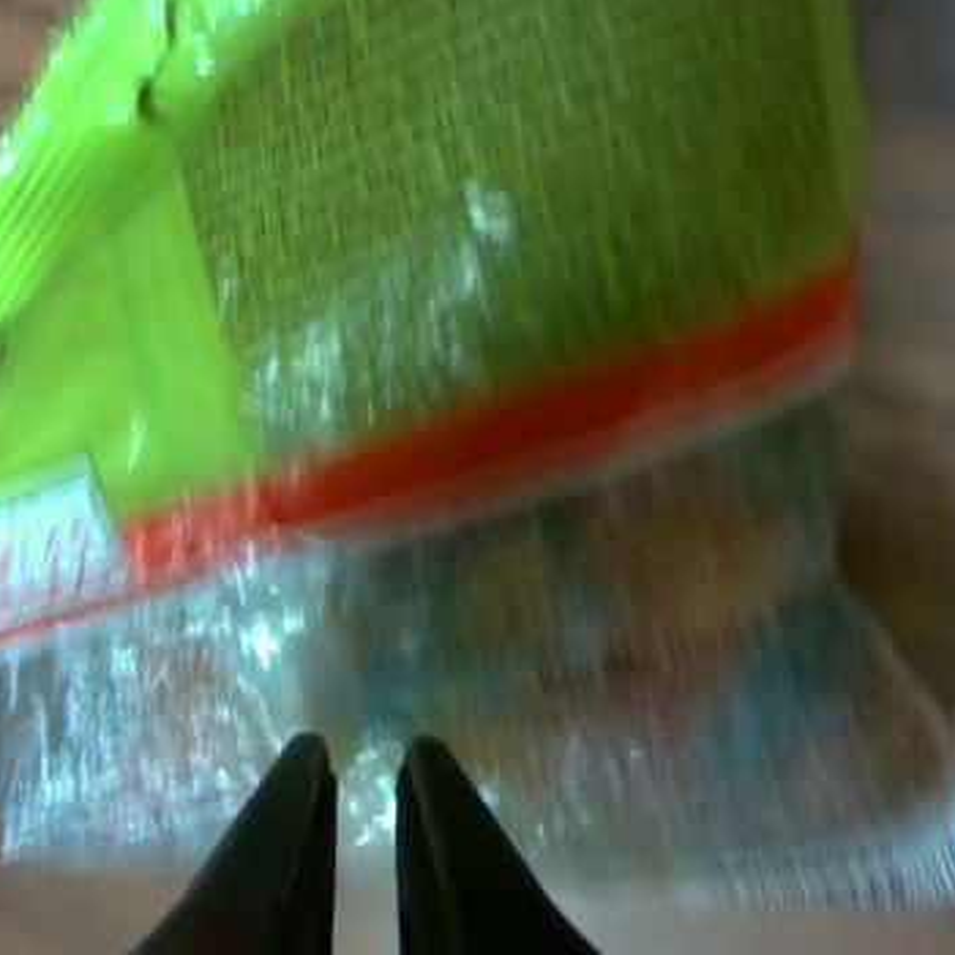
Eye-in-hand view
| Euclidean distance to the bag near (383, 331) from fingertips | 5.9 cm |
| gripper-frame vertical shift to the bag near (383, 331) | up: 3.6 cm |
